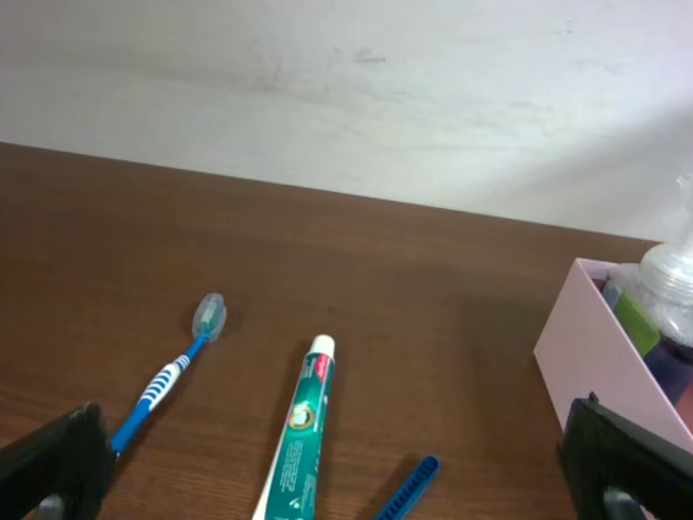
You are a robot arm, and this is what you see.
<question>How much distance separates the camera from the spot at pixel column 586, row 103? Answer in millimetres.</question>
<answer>The depth is 543 mm.</answer>
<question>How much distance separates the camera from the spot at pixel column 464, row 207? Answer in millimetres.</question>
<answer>The depth is 624 mm.</answer>
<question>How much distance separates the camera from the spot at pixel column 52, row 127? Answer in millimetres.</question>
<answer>The depth is 620 mm.</answer>
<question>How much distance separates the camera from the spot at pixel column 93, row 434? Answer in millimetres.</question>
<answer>The depth is 88 mm.</answer>
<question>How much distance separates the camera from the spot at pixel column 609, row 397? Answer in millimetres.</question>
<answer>The depth is 280 mm.</answer>
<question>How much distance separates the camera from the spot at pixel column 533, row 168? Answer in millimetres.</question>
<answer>The depth is 589 mm.</answer>
